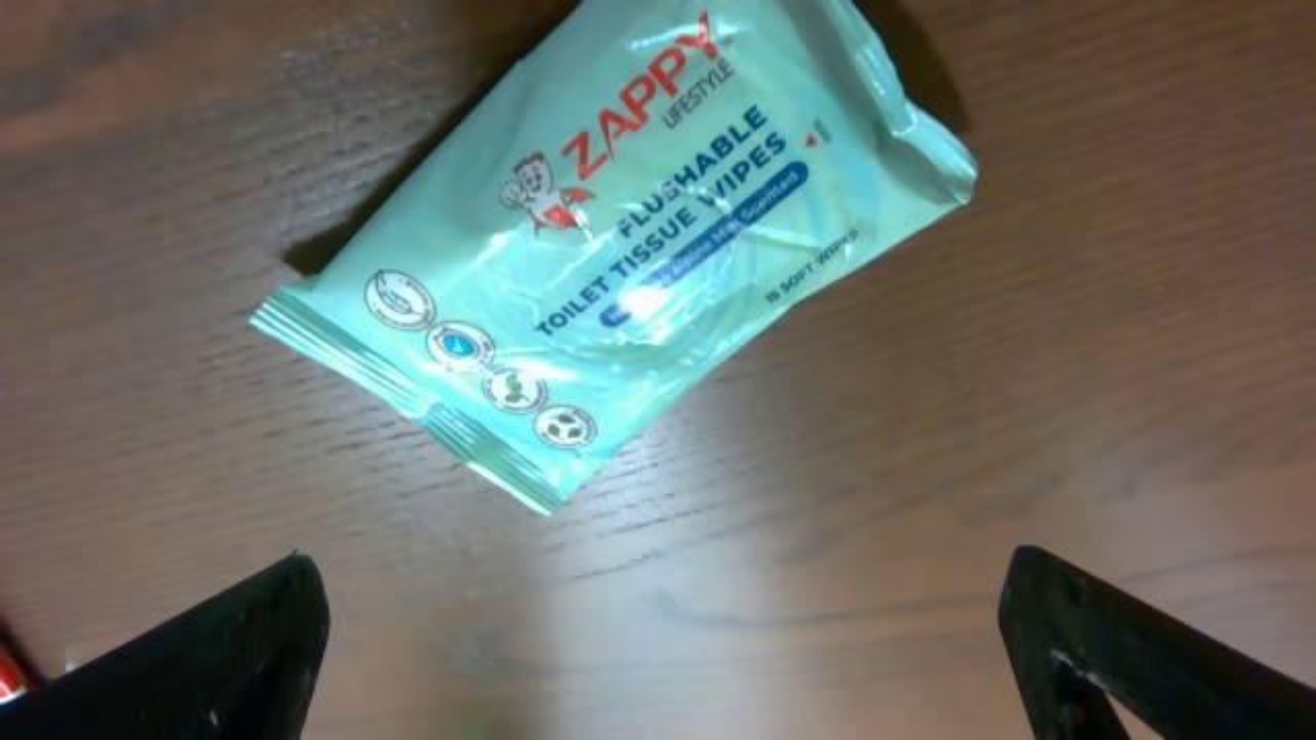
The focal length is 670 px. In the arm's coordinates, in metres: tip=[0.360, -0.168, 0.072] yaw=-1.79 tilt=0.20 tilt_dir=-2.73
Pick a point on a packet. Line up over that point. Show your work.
Packet: pixel (696, 161)
Where the gripper would land: (620, 373)
Offset right in the picture ≈ 0.014 m
Offset up in the picture ≈ 0.046 m
Picture right, in the arm's axes = (cos(yaw), sin(yaw)) = (cos(-1.79), sin(-1.79)) = (-0.217, -0.976)
Picture up, in the arm's axes = (-sin(yaw), cos(yaw)) = (0.976, -0.217)
Move = offset right * picture right + offset up * picture up = 0.014 * (-0.217, -0.976) + 0.046 * (0.976, -0.217) = (0.042, -0.024) m
New position = tip + move = (0.360, -0.168) + (0.042, -0.024) = (0.402, -0.192) m
Distance to move = sqrt(0.042^2 + (-0.024)^2) = 0.048 m
Already lined up (within 0.02 m)? 0.048 >= 0.02, so no
